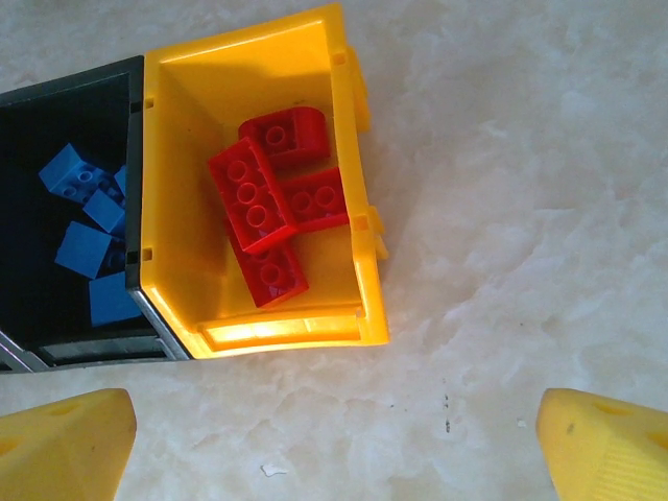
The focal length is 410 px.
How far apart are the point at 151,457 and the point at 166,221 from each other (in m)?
0.170

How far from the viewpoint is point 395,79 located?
0.938ft

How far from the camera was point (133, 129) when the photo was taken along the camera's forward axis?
0.234 meters

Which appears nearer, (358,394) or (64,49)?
(358,394)

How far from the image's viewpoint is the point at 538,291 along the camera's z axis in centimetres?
23.9

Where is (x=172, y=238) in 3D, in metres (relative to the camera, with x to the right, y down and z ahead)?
(-0.089, -0.009, 0.227)

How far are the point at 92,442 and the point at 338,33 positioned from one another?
8.25 inches

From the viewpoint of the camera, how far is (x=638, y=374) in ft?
0.721

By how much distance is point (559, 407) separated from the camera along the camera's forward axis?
0.086m

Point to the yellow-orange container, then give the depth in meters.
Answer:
(282, 330), 0.231 meters

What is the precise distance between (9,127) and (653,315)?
40.8cm

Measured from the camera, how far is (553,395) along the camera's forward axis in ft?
0.292

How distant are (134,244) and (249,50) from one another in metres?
0.127

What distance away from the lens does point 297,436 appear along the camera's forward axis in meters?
0.258

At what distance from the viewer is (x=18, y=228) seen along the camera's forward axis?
0.861 ft

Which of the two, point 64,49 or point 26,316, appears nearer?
point 26,316

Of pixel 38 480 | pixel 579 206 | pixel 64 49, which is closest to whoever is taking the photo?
pixel 38 480

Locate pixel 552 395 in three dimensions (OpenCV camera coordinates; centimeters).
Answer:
(4.8, 3.1, 9.0)
